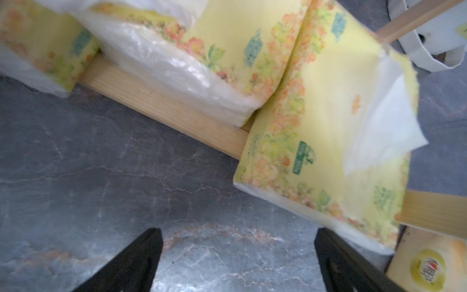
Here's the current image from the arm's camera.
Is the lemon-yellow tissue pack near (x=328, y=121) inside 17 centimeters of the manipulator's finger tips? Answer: yes
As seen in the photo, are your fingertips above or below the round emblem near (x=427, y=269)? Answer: above
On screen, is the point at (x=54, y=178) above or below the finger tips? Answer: above
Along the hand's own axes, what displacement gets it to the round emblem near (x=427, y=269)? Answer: 19.6 centimeters to the right; 9.4 centimeters down; 3.2 centimeters forward
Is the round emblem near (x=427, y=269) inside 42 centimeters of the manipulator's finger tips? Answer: yes
